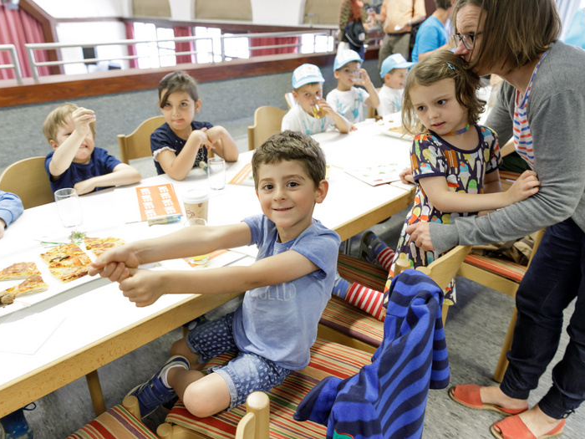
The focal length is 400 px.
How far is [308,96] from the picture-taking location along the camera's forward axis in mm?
2545

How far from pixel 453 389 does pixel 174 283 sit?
1398mm

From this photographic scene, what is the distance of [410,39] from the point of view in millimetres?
5246

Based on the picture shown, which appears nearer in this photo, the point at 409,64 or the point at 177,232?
the point at 177,232

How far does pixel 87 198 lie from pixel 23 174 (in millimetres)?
359

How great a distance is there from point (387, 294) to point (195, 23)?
9908 millimetres

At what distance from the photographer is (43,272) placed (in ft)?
3.72

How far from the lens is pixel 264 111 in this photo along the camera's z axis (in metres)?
2.69

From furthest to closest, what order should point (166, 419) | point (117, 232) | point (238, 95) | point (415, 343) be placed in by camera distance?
point (238, 95), point (117, 232), point (166, 419), point (415, 343)

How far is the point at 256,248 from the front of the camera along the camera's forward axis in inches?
51.1

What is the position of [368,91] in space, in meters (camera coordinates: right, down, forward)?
(0.60, -1.02, 3.26)

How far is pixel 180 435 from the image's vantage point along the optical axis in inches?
40.0

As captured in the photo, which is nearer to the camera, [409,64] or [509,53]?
[509,53]

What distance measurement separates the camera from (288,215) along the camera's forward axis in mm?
1069

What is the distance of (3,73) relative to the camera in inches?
344

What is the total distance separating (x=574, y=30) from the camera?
9.91ft

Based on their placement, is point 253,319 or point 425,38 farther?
point 425,38

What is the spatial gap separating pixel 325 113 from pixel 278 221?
155 centimetres

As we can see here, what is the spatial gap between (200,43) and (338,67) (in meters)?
9.30

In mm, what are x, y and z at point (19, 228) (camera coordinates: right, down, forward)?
(-966, 33, 1403)

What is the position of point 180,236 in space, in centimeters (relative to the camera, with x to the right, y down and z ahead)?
(-29, 4, 105)

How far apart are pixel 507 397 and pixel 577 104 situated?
1.17 metres

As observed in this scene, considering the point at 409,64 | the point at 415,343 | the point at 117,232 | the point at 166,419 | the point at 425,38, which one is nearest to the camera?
the point at 415,343
